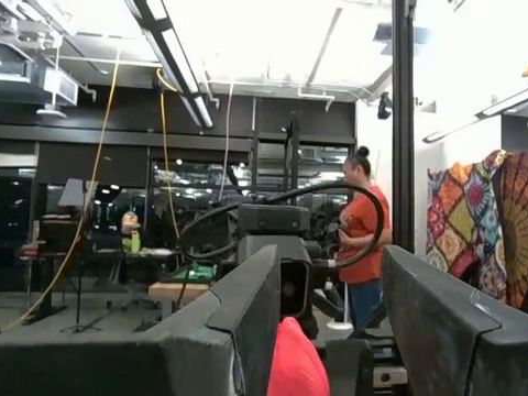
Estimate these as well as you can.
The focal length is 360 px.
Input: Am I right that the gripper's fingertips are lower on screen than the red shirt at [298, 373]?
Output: No
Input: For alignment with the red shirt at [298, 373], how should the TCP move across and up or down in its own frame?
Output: Left: 10 mm, down: 69 mm
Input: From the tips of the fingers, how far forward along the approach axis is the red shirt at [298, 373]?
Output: 25 mm
